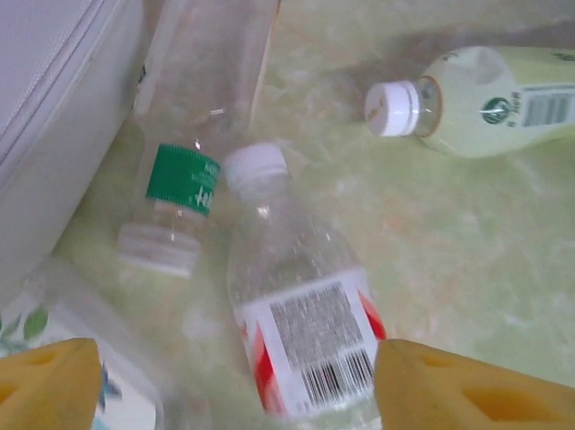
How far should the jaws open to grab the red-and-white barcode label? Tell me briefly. 5.9 cm wide.
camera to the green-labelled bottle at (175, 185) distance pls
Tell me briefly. About 19.9 cm.
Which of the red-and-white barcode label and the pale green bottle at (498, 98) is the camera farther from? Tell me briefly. Probably the pale green bottle.
